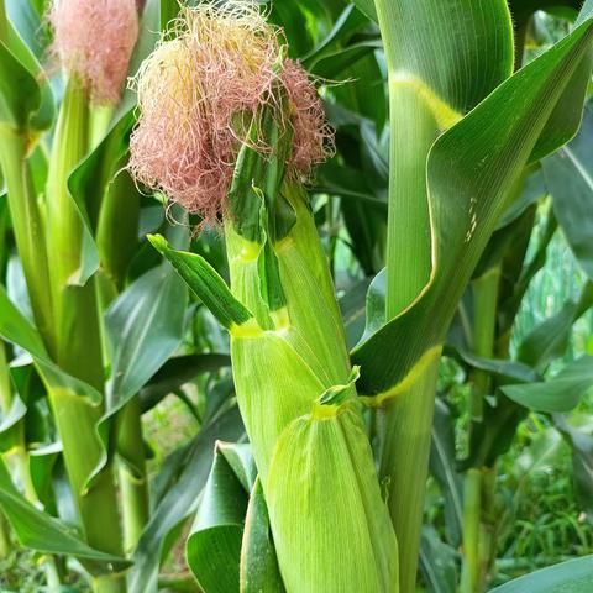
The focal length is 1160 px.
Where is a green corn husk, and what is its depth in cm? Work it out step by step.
Position in the image: (295, 383)
Endpoints: (243, 146), (347, 591)
Apparent span = √((347 - 243)² + (591 - 146)²) = 457 px
Actual span ≈ 23.4 cm
Depth = focal length × actual span / apparent span = 1160 × 23.4 / 457 = 59.4 cm
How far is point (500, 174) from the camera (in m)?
0.588
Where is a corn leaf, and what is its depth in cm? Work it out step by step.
Position in the image: (205, 284)
Endpoints: (150, 235), (245, 323)
Apparent span = √((245 - 150)² + (323 - 235)²) = 129 px
Actual span ≈ 6.4 cm
Depth = focal length × actual span / apparent span = 1160 × 6.4 / 129 = 57.6 cm
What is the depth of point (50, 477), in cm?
101.8
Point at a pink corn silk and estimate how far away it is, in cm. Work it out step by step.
Position in the image: (213, 108)
Endpoints: (148, 187), (277, 33)
Apparent span = √((277 - 148)² + (187 - 33)²) = 201 px
Actual span ≈ 10.5 cm
Depth = focal length × actual span / apparent span = 1160 × 10.5 / 201 = 60.6 cm
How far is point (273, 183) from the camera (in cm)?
58.6
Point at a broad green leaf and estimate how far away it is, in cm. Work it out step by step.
Position in the image: (143, 331)
Endpoints: (110, 413), (169, 266)
Apparent span = √((169 - 110)² + (413 - 266)²) = 158 px
Actual span ≈ 13.1 cm
Depth = focal length × actual span / apparent span = 1160 × 13.1 / 158 = 96.2 cm
